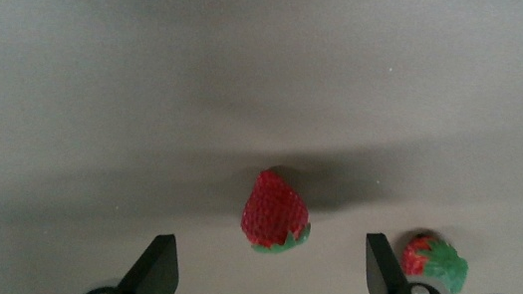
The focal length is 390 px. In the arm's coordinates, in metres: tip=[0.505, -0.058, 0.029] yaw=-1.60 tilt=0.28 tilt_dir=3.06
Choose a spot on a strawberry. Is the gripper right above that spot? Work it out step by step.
Strawberry: at (276, 225)
Going straight down, the gripper lands at: (272, 235)
Offset right in the image ≈ 0.001 m
Offset up in the image ≈ 0.003 m
Image right, in the arm's axes = (cos(yaw), sin(yaw)) = (cos(-1.60), sin(-1.60)) = (-0.029, -1.000)
Image up, in the arm's axes = (-sin(yaw), cos(yaw)) = (1.000, -0.029)
Move = offset right * image right + offset up * image up = 0.001 * (-0.029, -1.000) + 0.003 * (1.000, -0.029) = (0.003, -0.001) m
Target = tip + move = (0.505, -0.058) + (0.003, -0.001) = (0.508, -0.059) m
Length of the move = sqrt(0.003^2 + (-0.001)^2) = 0.003 m
Lined up (within 0.02 m)? 0.003 < 0.02, so yes
